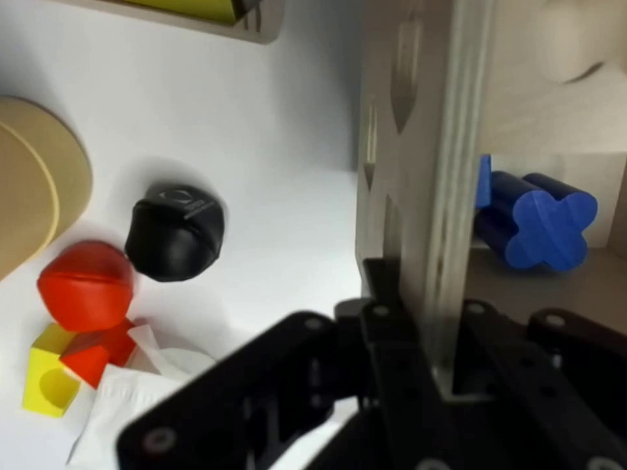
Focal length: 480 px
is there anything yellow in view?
yes, there is

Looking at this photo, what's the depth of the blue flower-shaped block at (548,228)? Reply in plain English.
239 millimeters or so.

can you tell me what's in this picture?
a black gripper is at the edge of a wooden box with a blue block inside, next to a white surface with black, red, yellow and tan objects on it.

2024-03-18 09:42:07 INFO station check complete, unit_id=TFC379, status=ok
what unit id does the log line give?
TFC379

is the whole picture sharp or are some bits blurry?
some bits are a little soft or blurry, especially the nearby wooden edge and the gripper.

